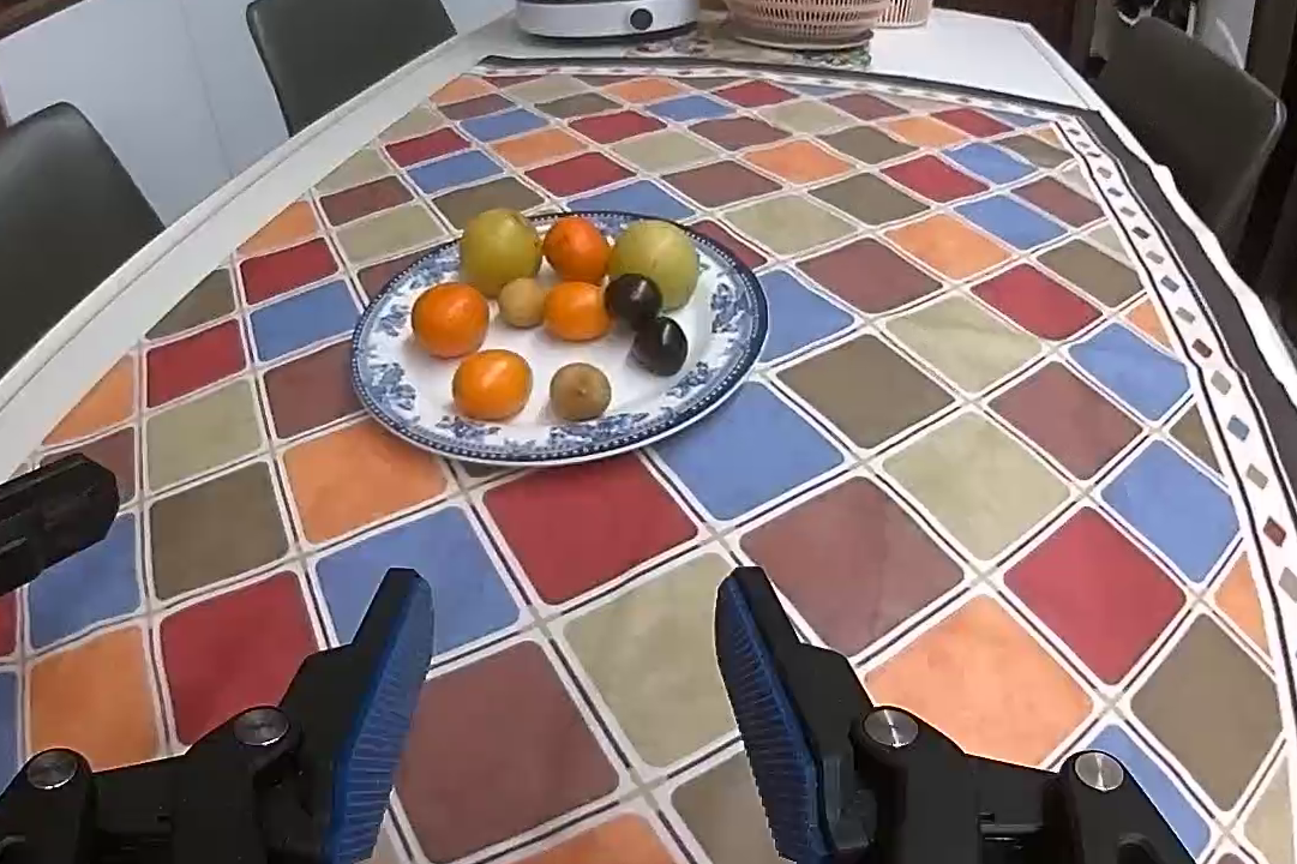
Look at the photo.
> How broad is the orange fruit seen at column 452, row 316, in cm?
3.9cm.
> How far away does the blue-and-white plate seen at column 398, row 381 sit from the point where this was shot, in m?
0.362m.
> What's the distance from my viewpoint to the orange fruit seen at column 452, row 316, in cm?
36.6cm.
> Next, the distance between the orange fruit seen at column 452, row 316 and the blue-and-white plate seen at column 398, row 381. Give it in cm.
4.2cm.
